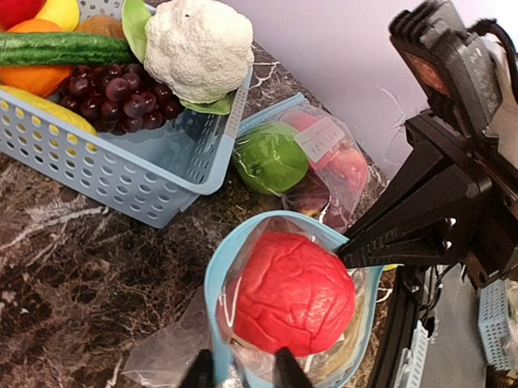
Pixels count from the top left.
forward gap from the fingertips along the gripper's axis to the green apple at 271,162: 21.0 cm
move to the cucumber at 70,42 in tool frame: left by 13.4 cm, up by 13.1 cm, forward by 15.1 cm
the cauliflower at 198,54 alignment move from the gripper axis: left by 3.7 cm, up by 11.2 cm
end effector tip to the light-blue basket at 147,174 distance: 13.2 cm
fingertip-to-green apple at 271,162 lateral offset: right by 2.8 cm
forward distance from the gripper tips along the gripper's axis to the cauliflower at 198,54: 19.3 cm
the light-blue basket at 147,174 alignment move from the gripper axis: left by 6.2 cm, up by 3.1 cm
